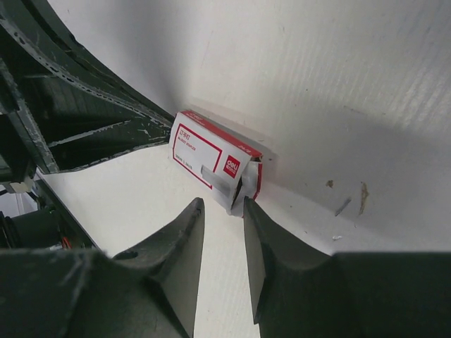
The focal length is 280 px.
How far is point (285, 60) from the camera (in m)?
0.135
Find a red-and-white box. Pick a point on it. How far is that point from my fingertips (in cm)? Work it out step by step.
Where the fingertips would meet: at (223, 203), depth: about 14.9 cm
Red-and-white box: at (220, 161), depth: about 15.6 cm
Forward = object depth - fingertip depth = 15.6 - 14.9 = 0.7 cm
Right of the fingertips: about -0.2 cm
Down from the fingertips: about -2.3 cm
Distance = sqrt(forward^2 + right^2 + down^2) = sqrt(0.7^2 + (-0.2)^2 + (-2.3)^2) = 2.4 cm
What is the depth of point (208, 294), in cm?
22.1
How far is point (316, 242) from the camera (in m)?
0.145
